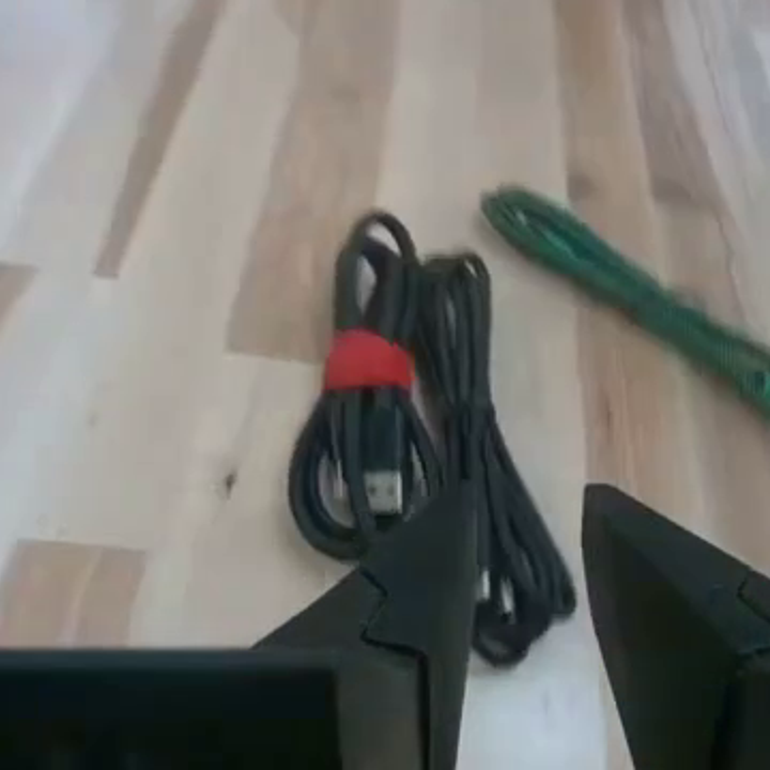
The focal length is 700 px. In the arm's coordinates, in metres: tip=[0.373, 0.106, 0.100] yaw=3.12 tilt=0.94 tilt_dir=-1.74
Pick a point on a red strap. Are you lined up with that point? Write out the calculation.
Red strap: pixel (368, 362)
Where the gripper would land if lowered vertically: (423, 659)
Gap right in the image ≈ -0.025 m
Gap up in the image ≈ 0.085 m
Image right, in the arm's axes = (cos(yaw), sin(yaw)) = (cos(3.12), sin(3.12)) = (-1.000, 0.022)
Image up, in the arm's axes = (-sin(yaw), cos(yaw)) = (-0.022, -1.000)
Move = gap right · image right + gap up · image up = -0.025 · (-1.000, 0.022) + 0.085 · (-0.022, -1.000) = (0.023, -0.086) m
Target = tip + move = (0.373, 0.106) + (0.023, -0.086) = (0.396, 0.020) m
Distance to move = √(0.023² + (-0.086)²) = 0.089 m
Lined up (within 0.02 m)? 0.089 ≥ 0.02, so no
